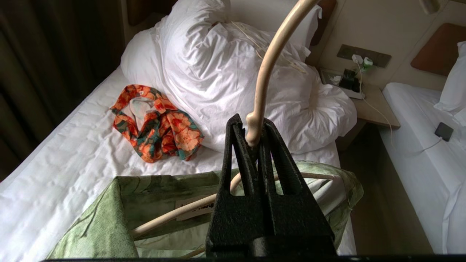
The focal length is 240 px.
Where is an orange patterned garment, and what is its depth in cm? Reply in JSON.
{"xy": [169, 135], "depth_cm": 87.1}
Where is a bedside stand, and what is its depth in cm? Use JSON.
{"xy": [369, 115], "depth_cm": 145.3}
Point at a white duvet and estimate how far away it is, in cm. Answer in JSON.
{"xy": [193, 57], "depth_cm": 87.0}
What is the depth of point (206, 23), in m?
0.909
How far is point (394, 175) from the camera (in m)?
1.526
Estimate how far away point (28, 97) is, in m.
1.289
